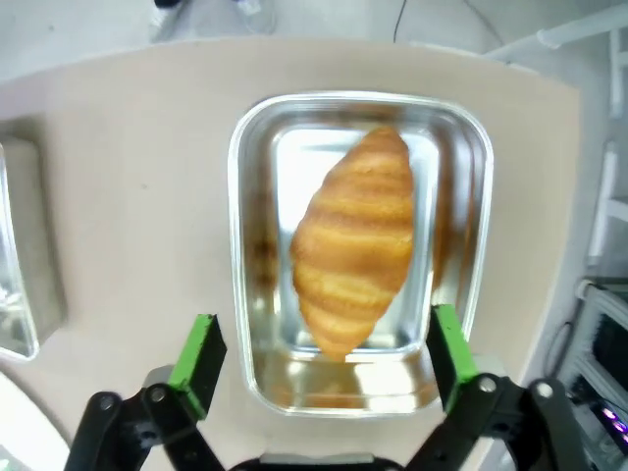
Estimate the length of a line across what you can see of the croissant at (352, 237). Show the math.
True size ≈ 6.3 cm
Edges: (304, 214), (409, 266)
Apparent size = √((409 - 304)² + (266 - 214)²) = 117 px
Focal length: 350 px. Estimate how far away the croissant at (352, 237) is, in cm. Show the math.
Distance = focal length × true size / apparent size = 350 × 6.3 / 117 = 18.8 cm
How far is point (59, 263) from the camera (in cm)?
24.0
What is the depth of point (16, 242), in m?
0.184
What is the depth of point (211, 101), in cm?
20.1
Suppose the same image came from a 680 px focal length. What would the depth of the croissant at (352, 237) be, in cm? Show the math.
Distance = focal length × true size / apparent size = 680 × 6.3 / 117 = 36.6 cm
